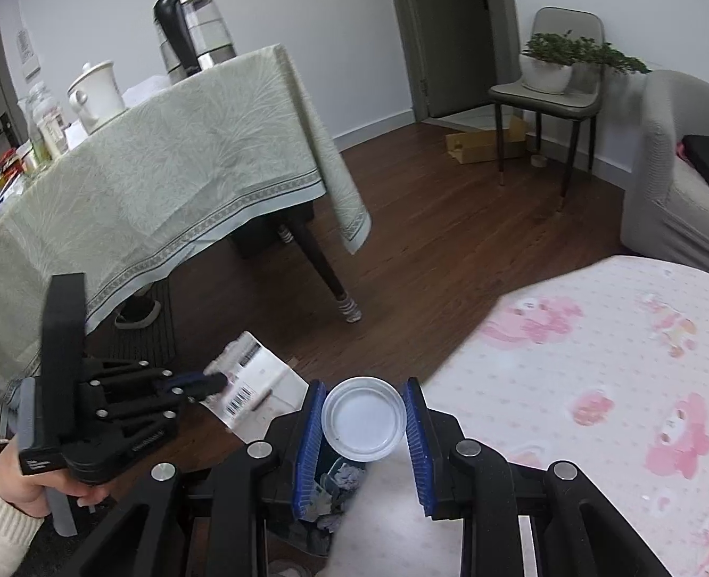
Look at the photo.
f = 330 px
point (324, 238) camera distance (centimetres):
126
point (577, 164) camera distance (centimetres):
127
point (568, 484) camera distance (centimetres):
5
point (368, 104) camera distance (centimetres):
188
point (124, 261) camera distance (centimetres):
46
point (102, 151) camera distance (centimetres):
35
